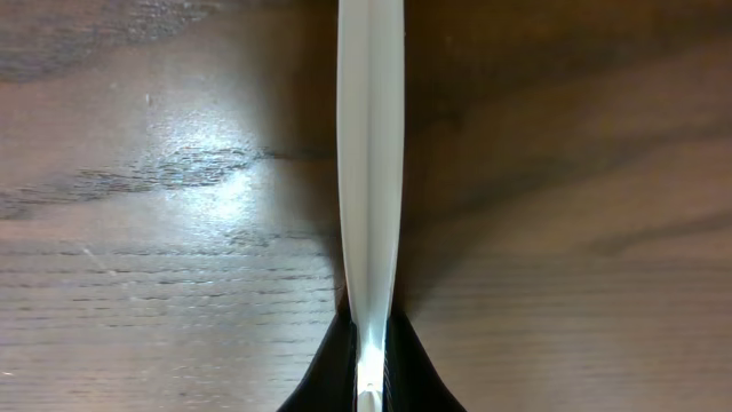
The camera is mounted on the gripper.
Pixel (472, 382) appears at a camera distance of 11.4 centimetres.
From pixel (451, 172) to pixel (108, 210) it is 7.0 centimetres.
The depth of pixel (512, 222) is 7.9 centimetres.
